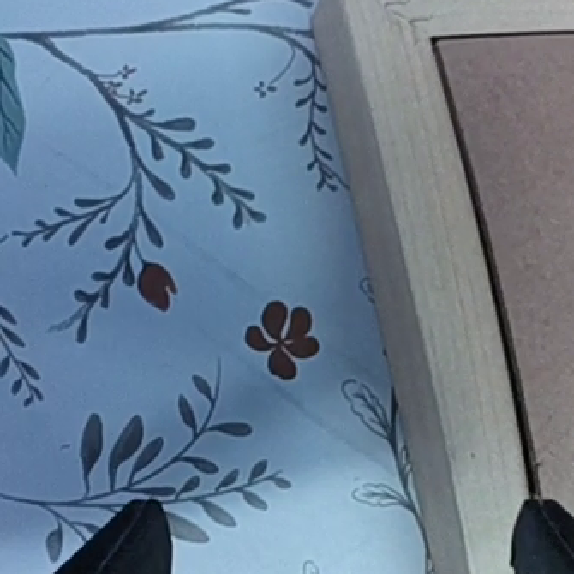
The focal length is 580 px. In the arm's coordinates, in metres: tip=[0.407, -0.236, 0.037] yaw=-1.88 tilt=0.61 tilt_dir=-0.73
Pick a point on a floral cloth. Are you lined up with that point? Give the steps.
Floral cloth: at (84, 288)
Going straight down, the gripper lands at: (299, 475)
Error right in the picture ≈ -0.049 m
Error up in the picture ≈ 0.043 m
Picture right, in the arm's axes = (cos(yaw), sin(yaw)) = (cos(-1.88), sin(-1.88)) = (-0.304, -0.953)
Picture up, in the arm's axes = (-sin(yaw), cos(yaw)) = (0.953, -0.304)
Move = error right × picture right + error up × picture up = -0.049 × (-0.304, -0.953) + 0.043 × (0.953, -0.304) = (0.056, 0.034) m
New position = tip + move = (0.407, -0.236) + (0.056, 0.034) = (0.463, -0.202) m
Distance to move = √(0.056² + 0.034²) = 0.066 m
Lined up (within 0.02 m)? 0.066 ≥ 0.02, so no
